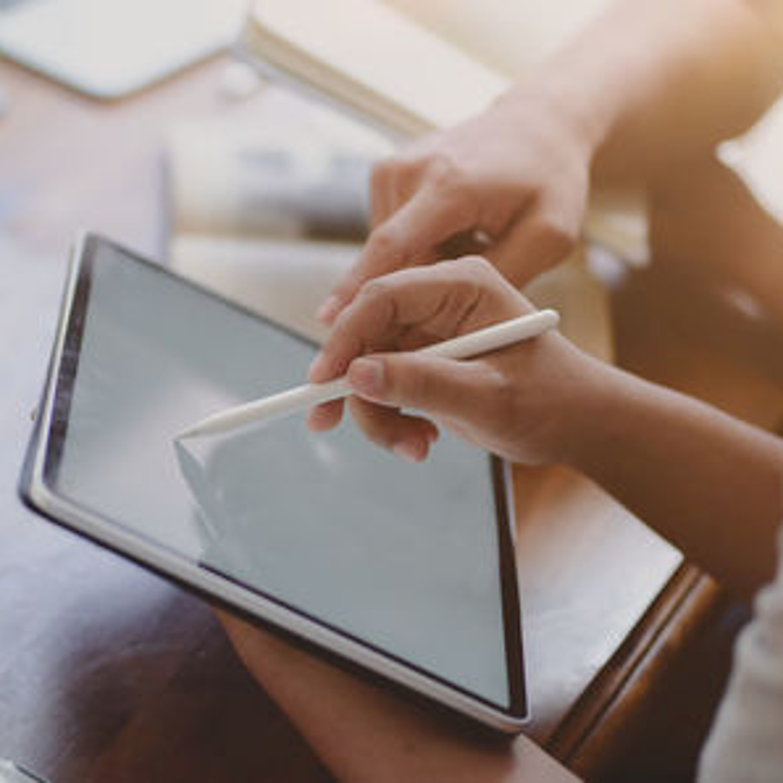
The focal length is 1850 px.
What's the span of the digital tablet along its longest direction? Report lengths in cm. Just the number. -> 22.5
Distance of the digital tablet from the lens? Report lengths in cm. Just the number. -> 74.8
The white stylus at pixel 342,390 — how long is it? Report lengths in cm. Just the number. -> 15.9
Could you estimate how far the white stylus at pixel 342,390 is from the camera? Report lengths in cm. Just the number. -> 74.5
